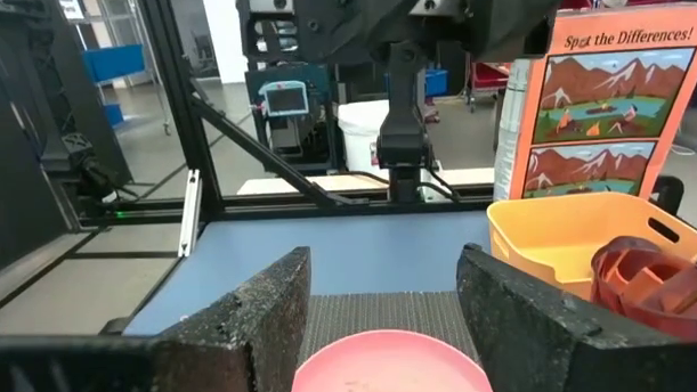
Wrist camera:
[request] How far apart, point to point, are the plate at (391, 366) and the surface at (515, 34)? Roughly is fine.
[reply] Approximately 31 cm
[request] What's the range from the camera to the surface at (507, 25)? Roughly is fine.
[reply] Approximately 17 cm
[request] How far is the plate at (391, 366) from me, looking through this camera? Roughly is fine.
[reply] Approximately 36 cm
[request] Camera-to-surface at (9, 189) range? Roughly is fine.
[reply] Approximately 201 cm
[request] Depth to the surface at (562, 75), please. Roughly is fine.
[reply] Approximately 43 cm
